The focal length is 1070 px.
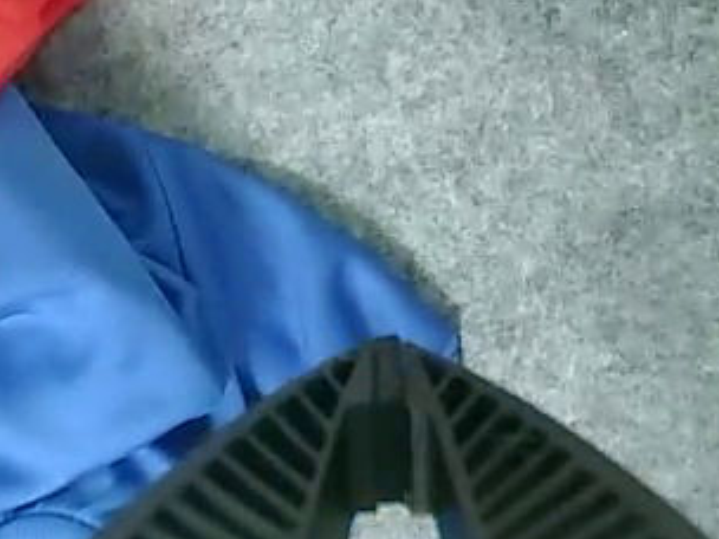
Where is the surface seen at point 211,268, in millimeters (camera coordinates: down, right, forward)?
(0, -33, 248)

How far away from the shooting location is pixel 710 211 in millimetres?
245

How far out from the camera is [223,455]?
0.108 meters

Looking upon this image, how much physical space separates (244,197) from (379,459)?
139 mm

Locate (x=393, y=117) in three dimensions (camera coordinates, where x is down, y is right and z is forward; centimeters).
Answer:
(-3.6, 0.8, 25.2)

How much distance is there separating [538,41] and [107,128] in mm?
102

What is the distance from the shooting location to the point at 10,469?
0.838 feet

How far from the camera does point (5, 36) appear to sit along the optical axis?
22.7cm

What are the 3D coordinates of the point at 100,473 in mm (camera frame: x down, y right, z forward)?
(44, -56, 244)

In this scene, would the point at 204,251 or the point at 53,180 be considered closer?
the point at 53,180

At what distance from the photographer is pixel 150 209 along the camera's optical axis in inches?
9.62

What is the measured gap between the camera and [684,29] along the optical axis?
0.238m

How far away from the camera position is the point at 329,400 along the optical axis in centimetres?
12.3

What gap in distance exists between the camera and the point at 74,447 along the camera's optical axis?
0.237m

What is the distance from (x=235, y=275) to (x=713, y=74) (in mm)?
120

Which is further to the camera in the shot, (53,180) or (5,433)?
(5,433)

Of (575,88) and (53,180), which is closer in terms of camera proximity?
(53,180)

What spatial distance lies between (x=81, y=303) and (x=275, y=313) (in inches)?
1.88

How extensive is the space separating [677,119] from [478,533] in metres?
0.169

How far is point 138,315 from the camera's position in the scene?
0.712 feet

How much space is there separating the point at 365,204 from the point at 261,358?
0.143 ft
